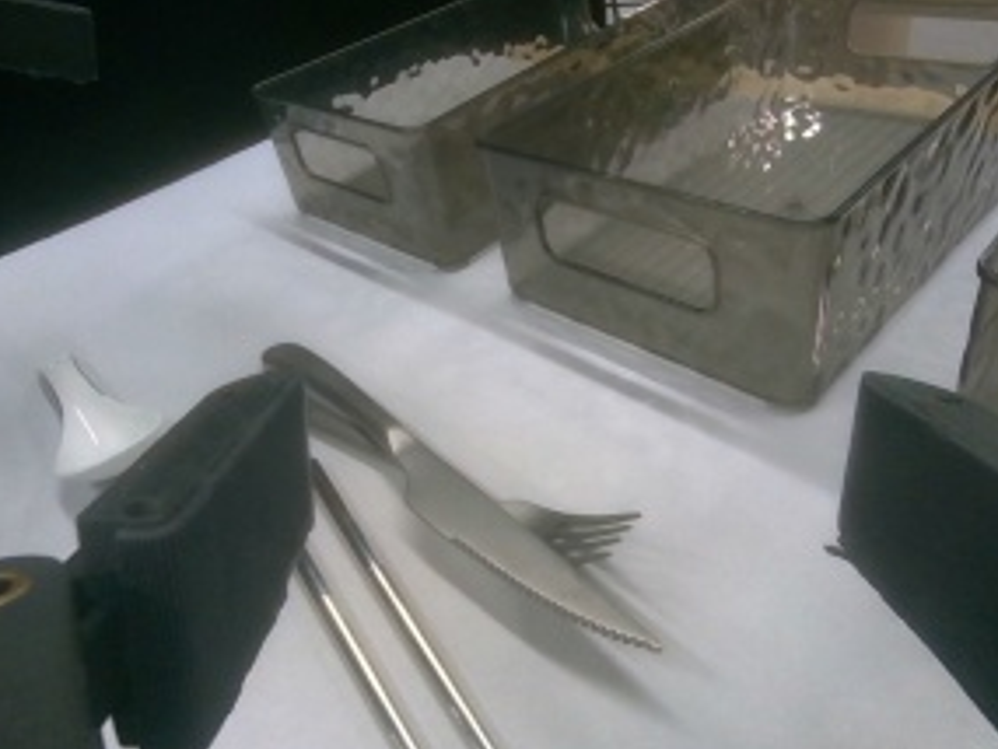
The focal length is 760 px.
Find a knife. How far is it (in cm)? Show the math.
Location: (449, 502)
Opposite edges: (439, 529), (475, 486)
Apparent size = √((475 − 439)² + (529 − 486)²) = 56 px
Real size ≈ 1.8 cm
Depth = focal length × real size / apparent size = 760 × 1.8 / 56 = 24.4 cm
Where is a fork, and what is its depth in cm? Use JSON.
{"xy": [583, 533], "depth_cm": 24.1}
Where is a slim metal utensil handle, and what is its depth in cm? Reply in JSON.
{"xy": [463, 715], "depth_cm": 20.1}
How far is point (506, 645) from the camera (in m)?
0.215
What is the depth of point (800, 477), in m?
0.244
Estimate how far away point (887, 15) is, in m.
0.413
